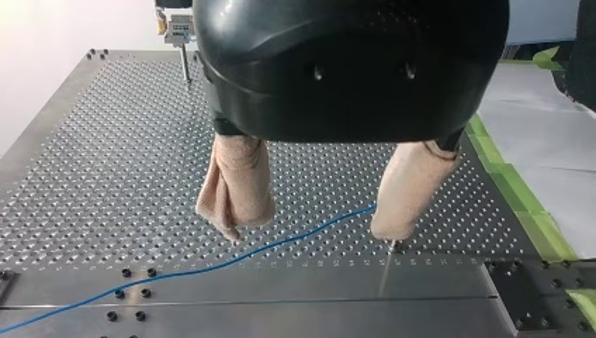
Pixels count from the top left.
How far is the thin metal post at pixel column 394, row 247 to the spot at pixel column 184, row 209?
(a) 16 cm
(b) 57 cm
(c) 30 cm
(c) 30 cm
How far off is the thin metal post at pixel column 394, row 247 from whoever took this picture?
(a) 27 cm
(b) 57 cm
(b) 57 cm
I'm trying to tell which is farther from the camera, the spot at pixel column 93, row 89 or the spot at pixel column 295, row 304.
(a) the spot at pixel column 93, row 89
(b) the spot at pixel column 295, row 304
(a) the spot at pixel column 93, row 89
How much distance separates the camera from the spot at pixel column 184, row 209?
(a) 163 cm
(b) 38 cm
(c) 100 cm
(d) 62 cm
(d) 62 cm
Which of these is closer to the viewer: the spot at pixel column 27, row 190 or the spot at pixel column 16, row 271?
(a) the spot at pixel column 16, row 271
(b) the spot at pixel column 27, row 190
(a) the spot at pixel column 16, row 271
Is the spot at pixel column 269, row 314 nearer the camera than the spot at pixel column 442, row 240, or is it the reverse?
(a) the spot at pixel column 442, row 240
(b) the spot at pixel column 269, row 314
(b) the spot at pixel column 269, row 314
